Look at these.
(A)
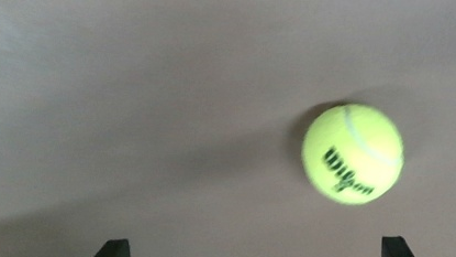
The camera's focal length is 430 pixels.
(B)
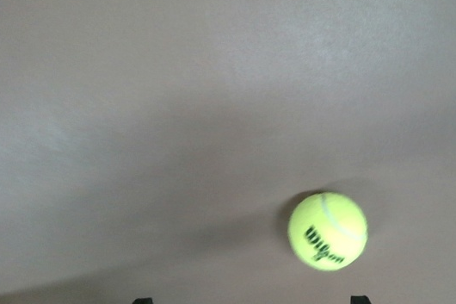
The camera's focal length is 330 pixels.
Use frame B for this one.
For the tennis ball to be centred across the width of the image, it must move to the left.
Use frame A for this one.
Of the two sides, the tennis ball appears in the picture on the right.
